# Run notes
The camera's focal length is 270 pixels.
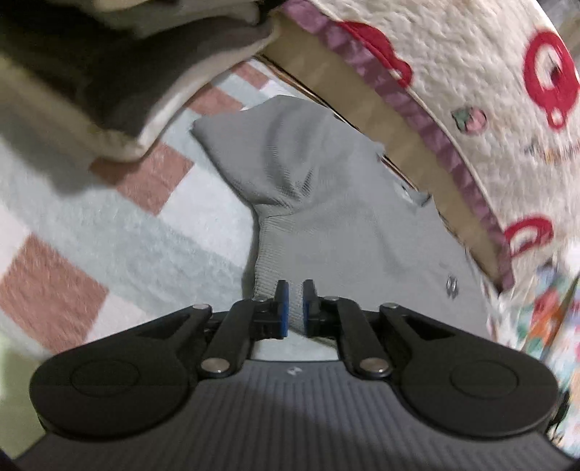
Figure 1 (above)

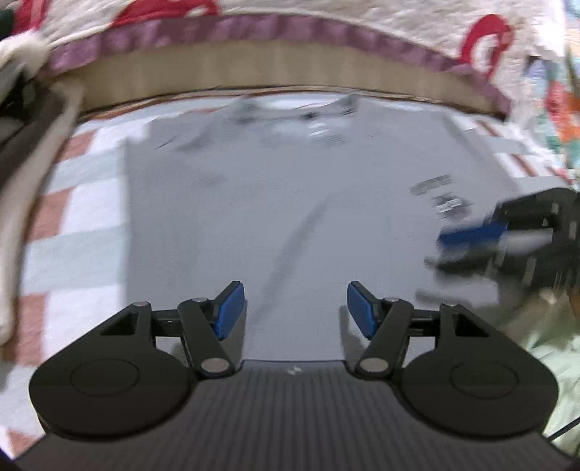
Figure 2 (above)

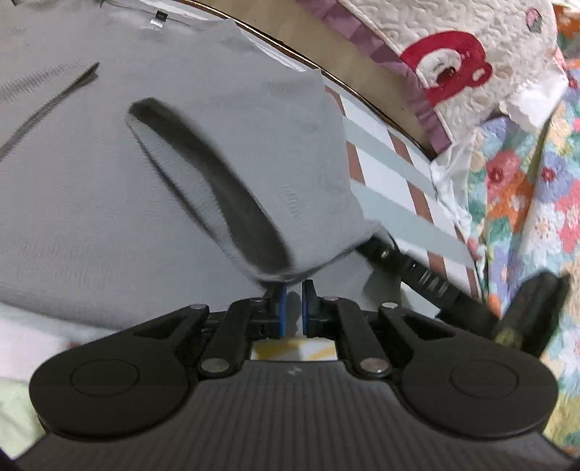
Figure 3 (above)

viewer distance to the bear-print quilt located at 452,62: 35.8 cm
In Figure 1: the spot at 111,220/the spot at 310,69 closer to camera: the spot at 111,220
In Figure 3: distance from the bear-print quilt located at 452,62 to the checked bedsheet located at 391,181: 26.9 cm
